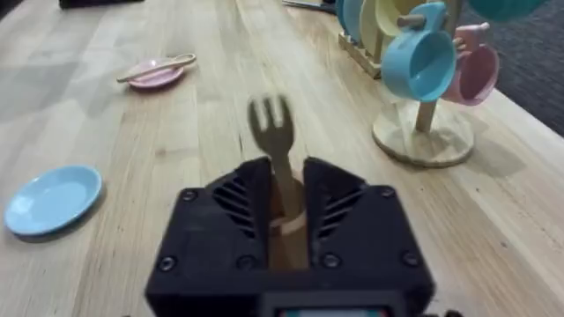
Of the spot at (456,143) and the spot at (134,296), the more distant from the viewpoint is the spot at (456,143).
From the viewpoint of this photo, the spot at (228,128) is 37 centimeters away.
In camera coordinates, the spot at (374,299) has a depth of 10 centimeters.
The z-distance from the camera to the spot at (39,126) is 39 centimeters.
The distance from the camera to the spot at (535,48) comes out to 222 centimeters.
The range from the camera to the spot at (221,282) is 11 centimeters.
